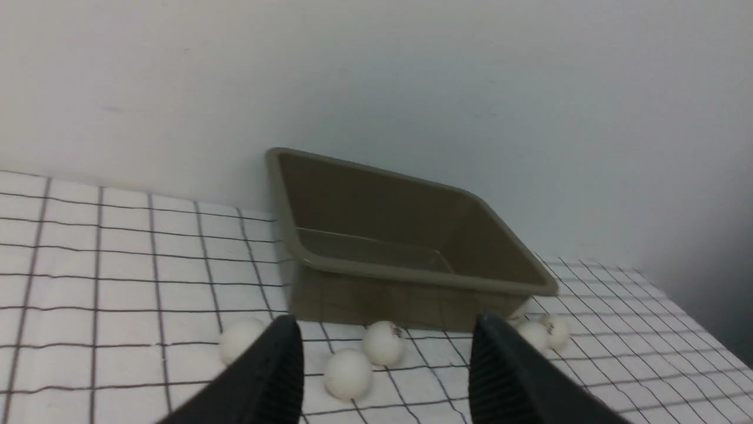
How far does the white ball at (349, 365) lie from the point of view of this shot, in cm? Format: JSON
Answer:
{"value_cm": 43.1}
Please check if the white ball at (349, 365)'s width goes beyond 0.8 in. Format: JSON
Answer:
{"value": true}
